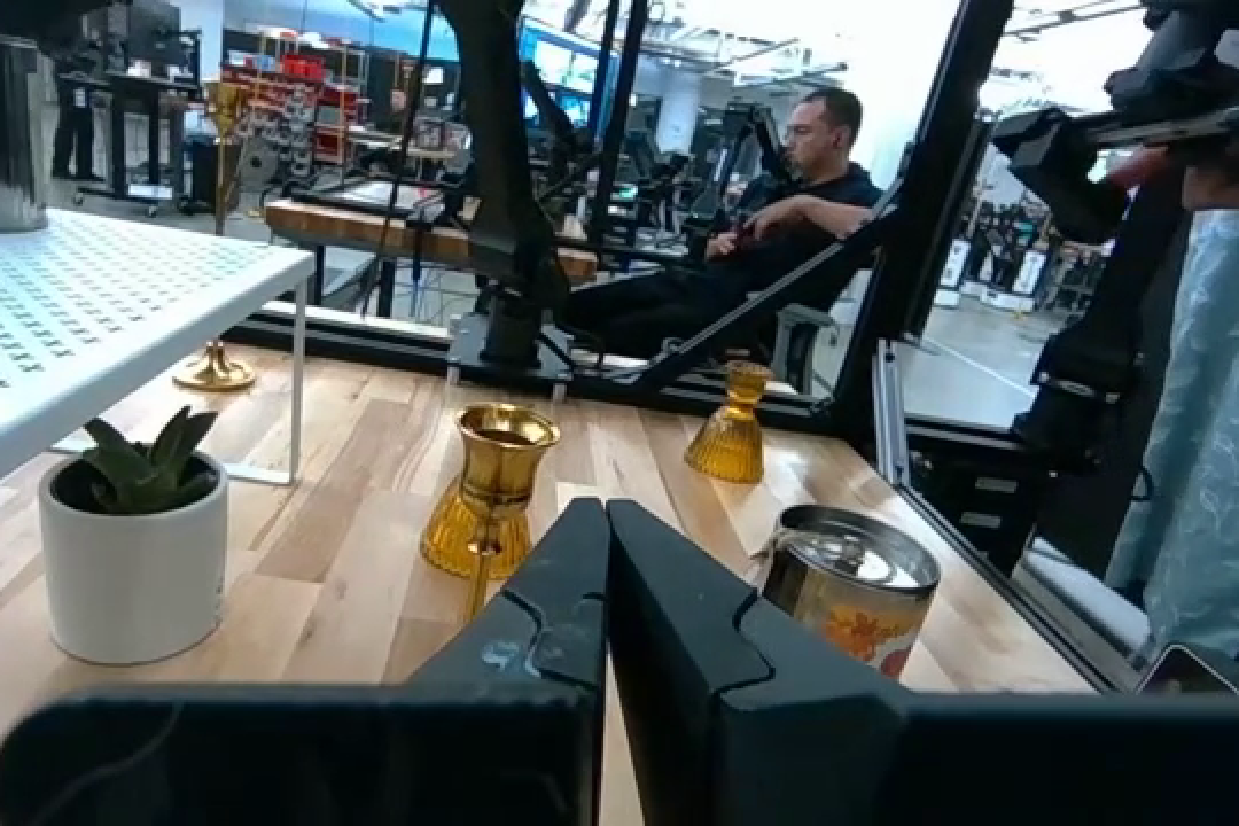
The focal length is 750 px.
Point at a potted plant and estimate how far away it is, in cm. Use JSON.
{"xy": [131, 501], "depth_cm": 32.5}
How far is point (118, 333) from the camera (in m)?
0.266
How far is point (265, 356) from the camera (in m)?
0.719
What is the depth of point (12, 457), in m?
0.196
